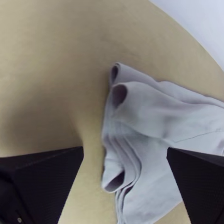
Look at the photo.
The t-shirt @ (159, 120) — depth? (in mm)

130 millimetres

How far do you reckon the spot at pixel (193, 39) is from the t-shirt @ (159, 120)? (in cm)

28.0 centimetres

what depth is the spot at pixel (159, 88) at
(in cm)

15.7 centimetres

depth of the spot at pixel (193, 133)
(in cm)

18.3 centimetres

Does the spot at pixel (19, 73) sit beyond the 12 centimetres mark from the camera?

no

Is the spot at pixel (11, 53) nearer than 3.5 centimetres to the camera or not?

no

